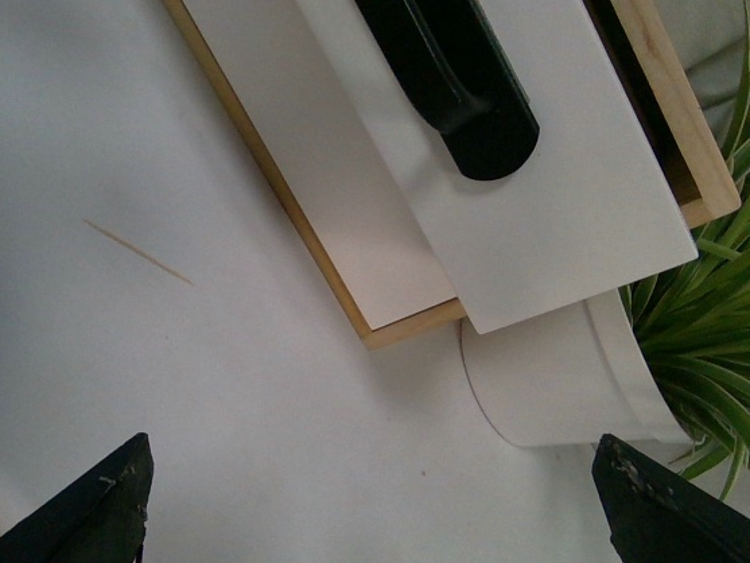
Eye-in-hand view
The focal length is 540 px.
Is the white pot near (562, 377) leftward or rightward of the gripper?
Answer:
right
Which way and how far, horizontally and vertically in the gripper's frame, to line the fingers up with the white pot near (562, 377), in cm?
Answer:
right 16.7 and down 15.5
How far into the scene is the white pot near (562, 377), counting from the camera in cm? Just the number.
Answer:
38.7
